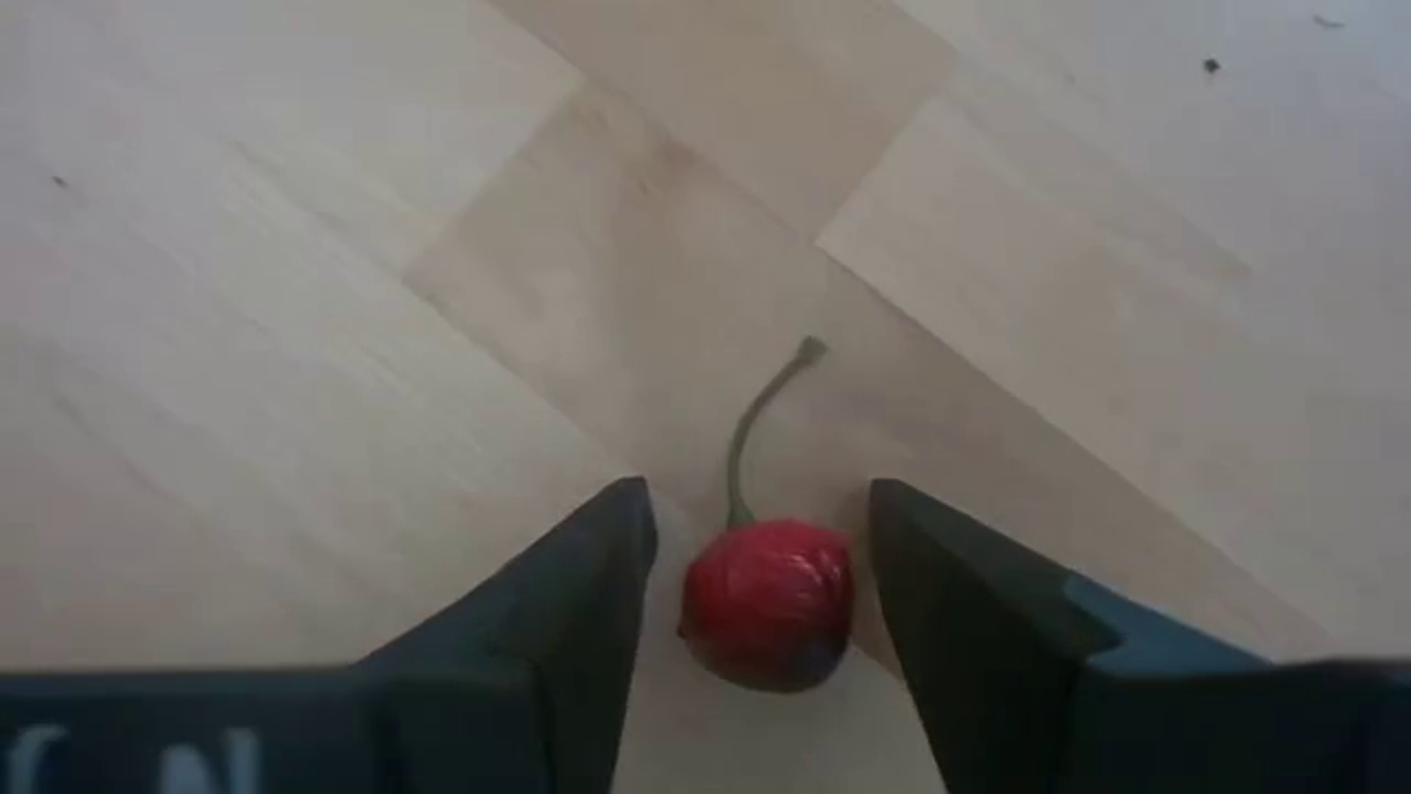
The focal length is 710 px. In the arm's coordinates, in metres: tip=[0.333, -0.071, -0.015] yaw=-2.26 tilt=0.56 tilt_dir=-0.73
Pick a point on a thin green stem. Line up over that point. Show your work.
Thin green stem: pixel (810, 349)
Going straight down, the gripper lands at: (780, 520)
Error right in the picture ≈ 0.005 m
Error up in the picture ≈ 0.026 m
Picture right, in the arm's axes = (cos(yaw), sin(yaw)) = (cos(-2.26), sin(-2.26)) = (-0.636, -0.772)
Picture up, in the arm's axes = (-sin(yaw), cos(yaw)) = (0.772, -0.636)
Move = error right × picture right + error up × picture up = 0.005 × (-0.636, -0.772) + 0.026 × (0.772, -0.636) = (0.017, -0.020) m
Goal = tip + move = (0.333, -0.071) + (0.017, -0.020) = (0.350, -0.091) m
Length of the move = √(0.017² + (-0.020)²) = 0.026 m
Lined up to begin with (within 0.02 m)? 0.026 ≥ 0.02, so no
